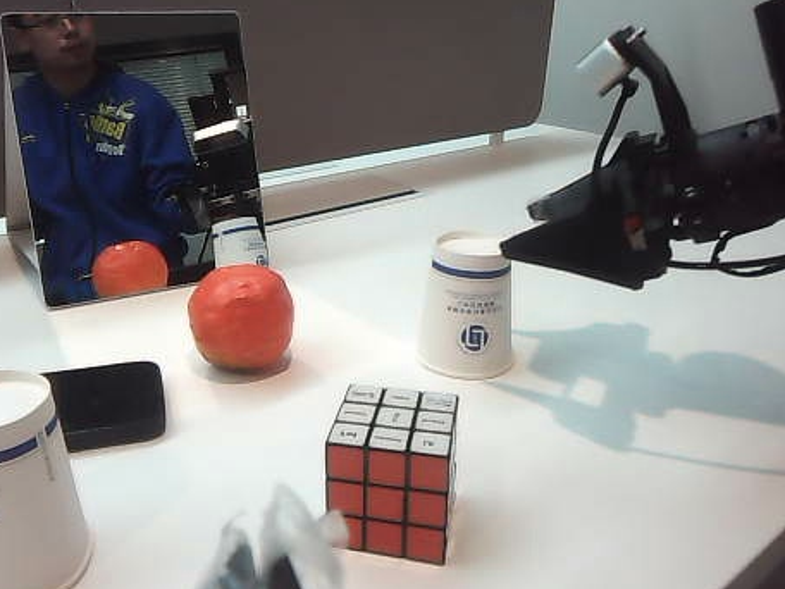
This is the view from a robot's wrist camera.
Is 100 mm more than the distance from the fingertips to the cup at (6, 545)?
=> no
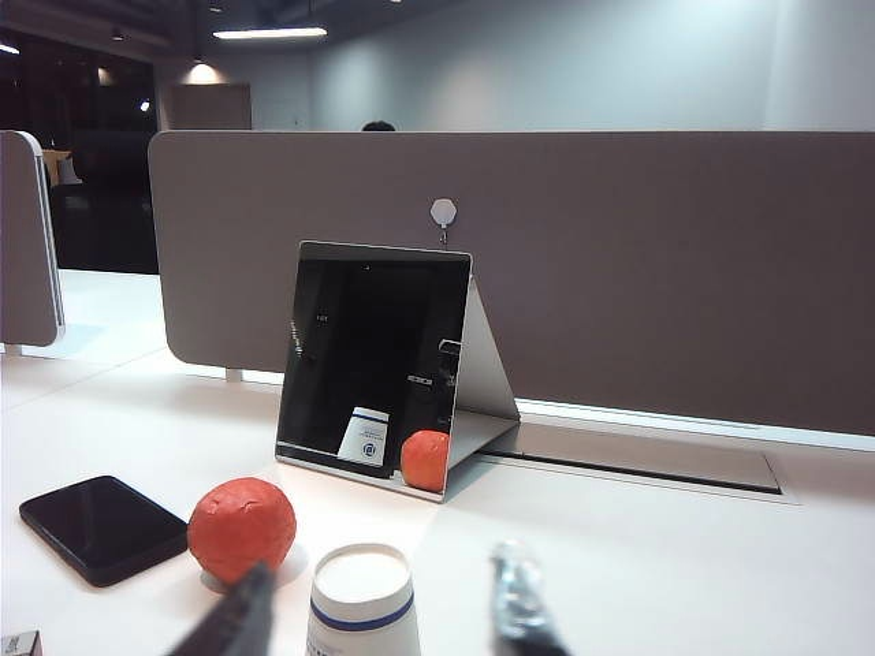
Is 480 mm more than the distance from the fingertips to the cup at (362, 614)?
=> yes
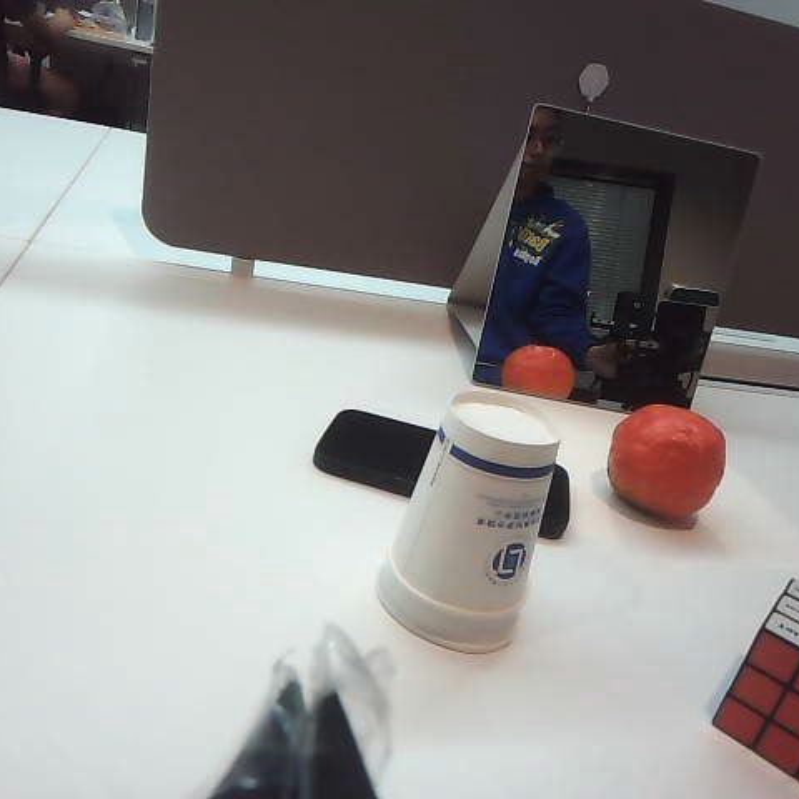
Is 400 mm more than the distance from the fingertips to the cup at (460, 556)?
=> yes
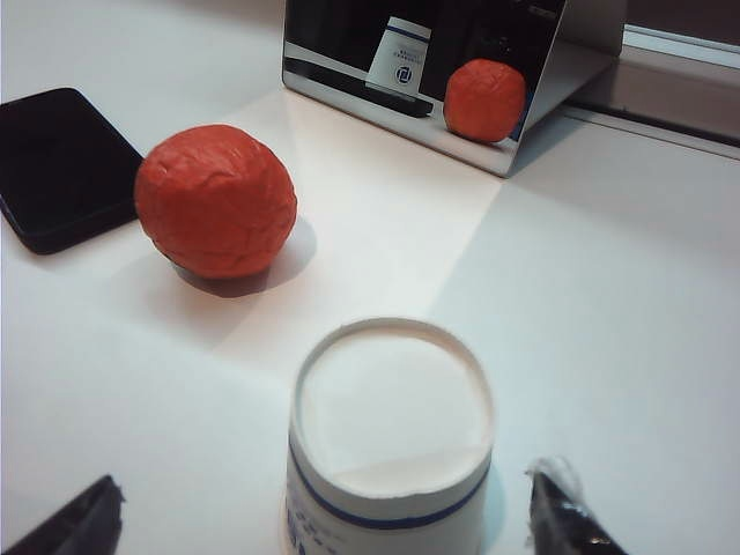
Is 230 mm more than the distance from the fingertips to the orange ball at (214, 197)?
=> yes
